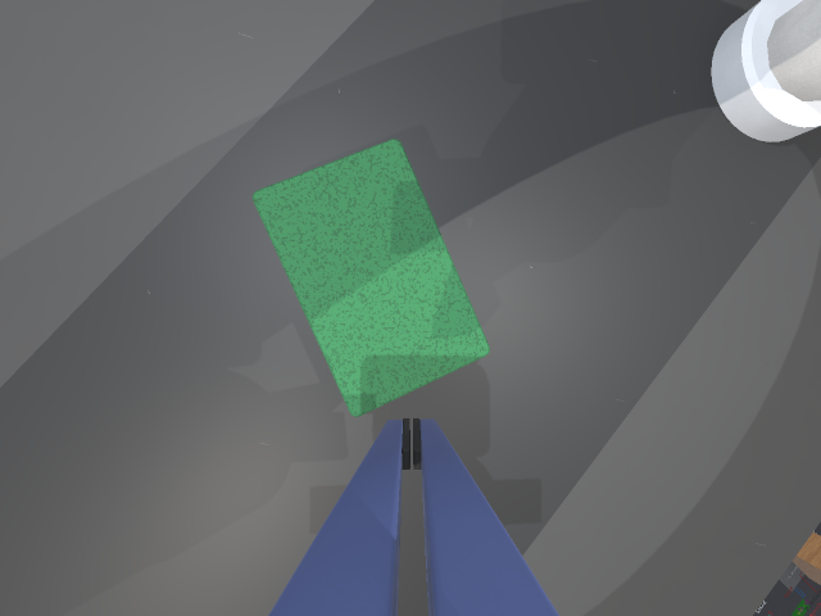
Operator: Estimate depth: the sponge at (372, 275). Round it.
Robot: Approx. 0.14 m
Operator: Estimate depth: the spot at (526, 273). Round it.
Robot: Approx. 0.19 m
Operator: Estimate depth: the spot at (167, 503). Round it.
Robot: Approx. 0.17 m
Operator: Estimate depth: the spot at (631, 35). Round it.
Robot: Approx. 0.20 m
